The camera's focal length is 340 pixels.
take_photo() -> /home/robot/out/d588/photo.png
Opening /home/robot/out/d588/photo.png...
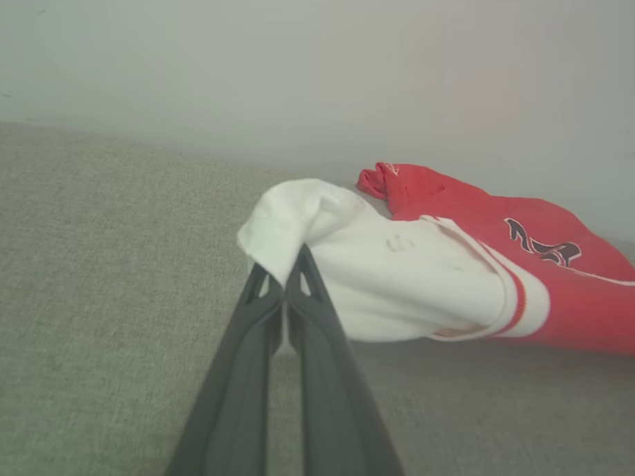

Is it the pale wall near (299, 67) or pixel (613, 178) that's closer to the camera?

The pale wall near (299, 67)

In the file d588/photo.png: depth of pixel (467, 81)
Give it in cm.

Approx. 43.0 centimeters

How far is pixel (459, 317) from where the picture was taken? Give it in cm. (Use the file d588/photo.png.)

Approx. 13.5 centimeters

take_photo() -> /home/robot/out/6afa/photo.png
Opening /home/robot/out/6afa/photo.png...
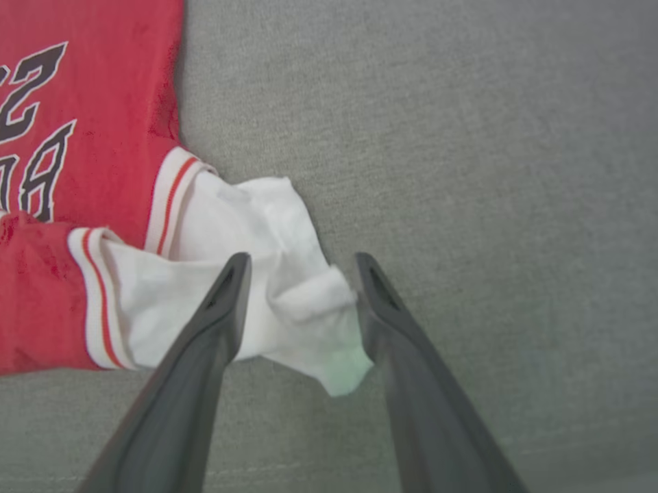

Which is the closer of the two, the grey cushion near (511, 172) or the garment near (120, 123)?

The grey cushion

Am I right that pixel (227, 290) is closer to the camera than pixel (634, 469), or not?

Yes

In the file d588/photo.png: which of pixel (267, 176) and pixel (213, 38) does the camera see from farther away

Pixel (213, 38)

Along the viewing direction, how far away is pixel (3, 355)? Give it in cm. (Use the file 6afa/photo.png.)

Approx. 13.8 centimeters

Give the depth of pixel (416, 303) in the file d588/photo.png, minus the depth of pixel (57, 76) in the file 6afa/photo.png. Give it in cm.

-7.4 centimeters

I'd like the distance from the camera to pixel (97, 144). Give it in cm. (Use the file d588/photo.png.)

Approx. 27.8 centimeters

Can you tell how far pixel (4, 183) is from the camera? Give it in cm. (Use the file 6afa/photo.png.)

Approx. 17.2 centimeters

